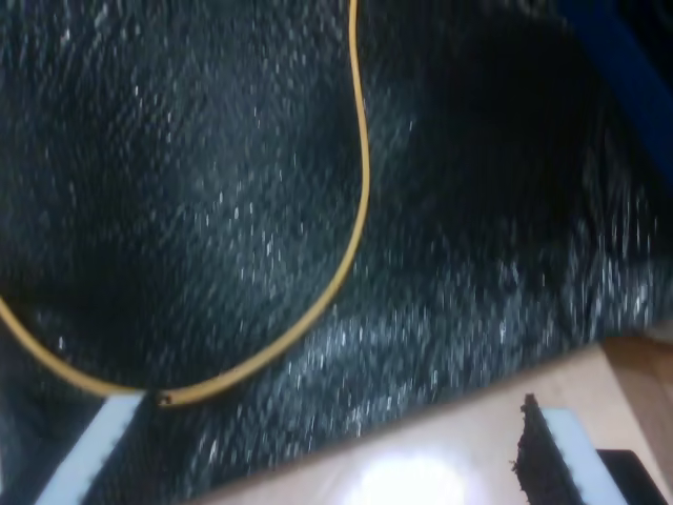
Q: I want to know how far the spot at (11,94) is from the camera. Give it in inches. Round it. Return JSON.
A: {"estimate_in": 21}
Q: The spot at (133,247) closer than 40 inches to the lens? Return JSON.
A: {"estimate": true}
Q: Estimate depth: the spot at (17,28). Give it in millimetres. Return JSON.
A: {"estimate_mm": 550}
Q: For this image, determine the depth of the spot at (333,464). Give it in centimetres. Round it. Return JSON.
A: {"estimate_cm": 41}
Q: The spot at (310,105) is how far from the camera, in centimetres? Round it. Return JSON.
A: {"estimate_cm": 53}
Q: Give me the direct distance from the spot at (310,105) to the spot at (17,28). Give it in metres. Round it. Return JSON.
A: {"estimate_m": 0.26}
